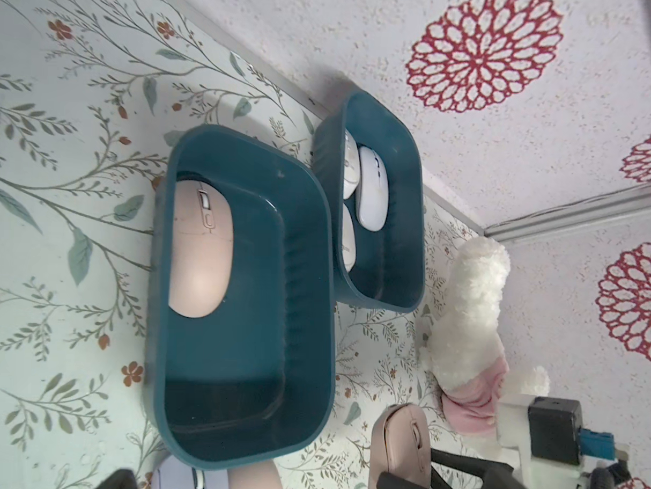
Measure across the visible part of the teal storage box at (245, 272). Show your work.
Physical size ~ 24.8 cm
Edges: (234, 466), (253, 139)
Size in pixels = sqrt((253 - 234)**2 + (466 - 139)**2) = 328 px
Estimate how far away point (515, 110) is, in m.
0.512
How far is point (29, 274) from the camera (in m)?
0.247
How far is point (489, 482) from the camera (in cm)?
9.2
